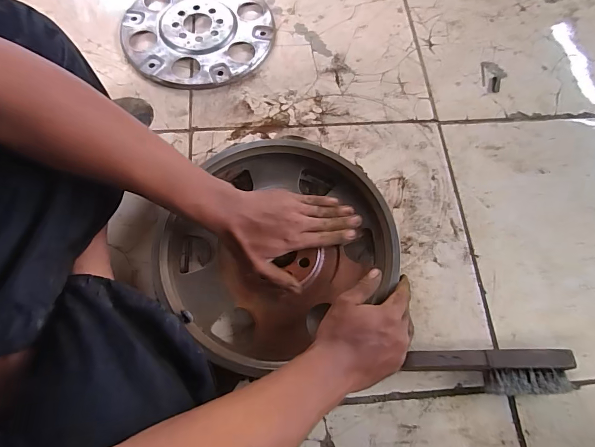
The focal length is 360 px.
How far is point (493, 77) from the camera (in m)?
0.635
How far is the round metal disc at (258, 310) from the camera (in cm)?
48.3
